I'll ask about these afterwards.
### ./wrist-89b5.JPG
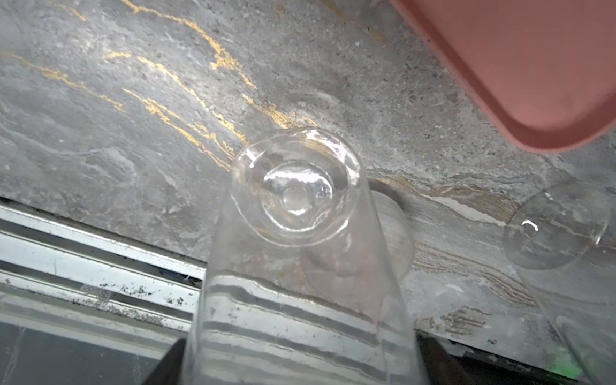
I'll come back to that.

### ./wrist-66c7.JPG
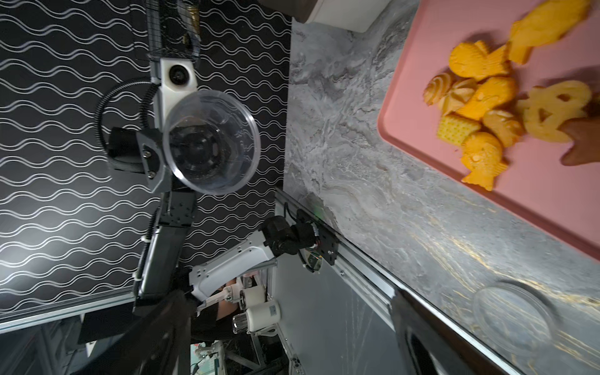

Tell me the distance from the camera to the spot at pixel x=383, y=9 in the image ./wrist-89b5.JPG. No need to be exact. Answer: 150 mm.
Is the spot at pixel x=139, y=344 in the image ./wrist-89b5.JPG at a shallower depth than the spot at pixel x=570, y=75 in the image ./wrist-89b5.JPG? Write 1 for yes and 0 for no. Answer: 0
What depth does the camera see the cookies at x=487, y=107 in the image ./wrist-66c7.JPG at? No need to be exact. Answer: 229 mm.
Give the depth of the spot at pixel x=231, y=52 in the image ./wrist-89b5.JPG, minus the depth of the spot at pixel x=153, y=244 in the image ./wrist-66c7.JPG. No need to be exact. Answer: -207 mm.
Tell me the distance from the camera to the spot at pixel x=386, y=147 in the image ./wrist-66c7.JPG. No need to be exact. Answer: 374 mm.
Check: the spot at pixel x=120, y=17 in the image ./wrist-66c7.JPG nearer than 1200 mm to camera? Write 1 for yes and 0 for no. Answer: 1
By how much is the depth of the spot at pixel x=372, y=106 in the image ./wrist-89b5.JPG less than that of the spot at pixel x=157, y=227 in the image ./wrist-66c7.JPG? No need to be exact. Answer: 181 mm.
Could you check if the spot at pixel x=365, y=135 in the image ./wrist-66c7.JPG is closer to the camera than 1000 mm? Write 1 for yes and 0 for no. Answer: 1
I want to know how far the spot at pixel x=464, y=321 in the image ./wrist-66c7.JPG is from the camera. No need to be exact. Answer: 276 mm.
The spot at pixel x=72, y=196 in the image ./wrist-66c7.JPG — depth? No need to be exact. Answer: 562 mm.
